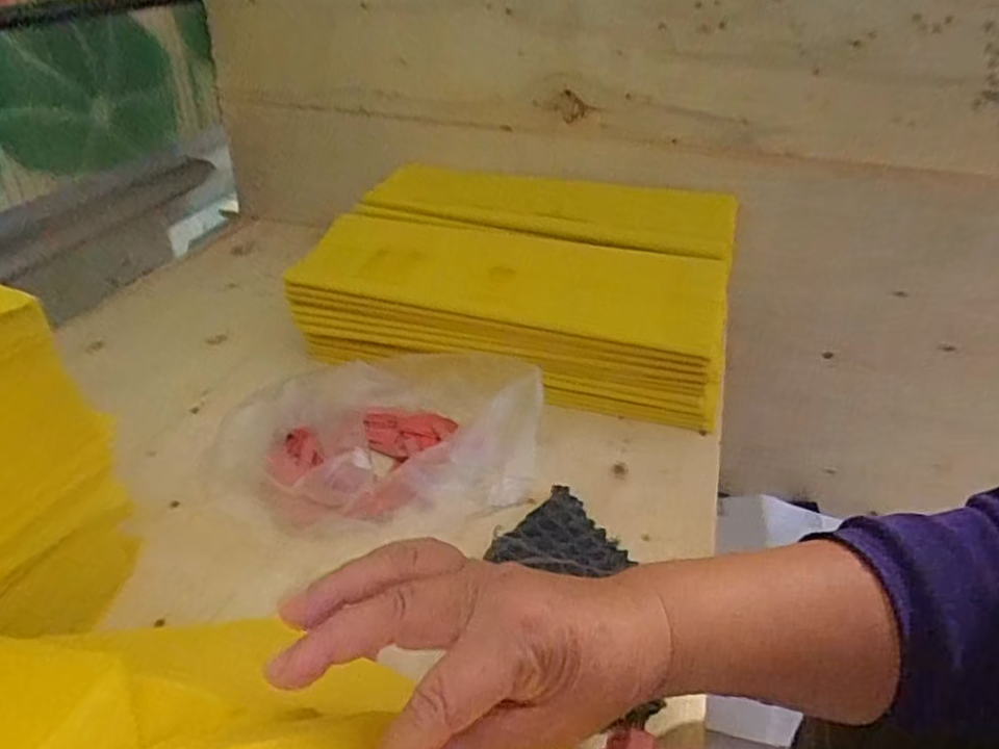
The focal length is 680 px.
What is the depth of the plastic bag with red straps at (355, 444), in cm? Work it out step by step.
Edges: (207, 461), (539, 428)
Actual size ≈ 23.9 cm
Size in the image = √((539 - 207)² + (461 - 428)²) = 334 px
Distance from the camera = focal length · actual size / size in the image = 680 · 23.9 / 334 = 48.7 cm
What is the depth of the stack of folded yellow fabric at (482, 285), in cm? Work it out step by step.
Edges: (283, 279), (725, 328)
Actual size ≈ 41.4 cm
Size in the image = √((725 - 283)² + (328 - 279)²) = 445 px
Distance from the camera = focal length · actual size / size in the image = 680 · 41.4 / 445 = 63.3 cm
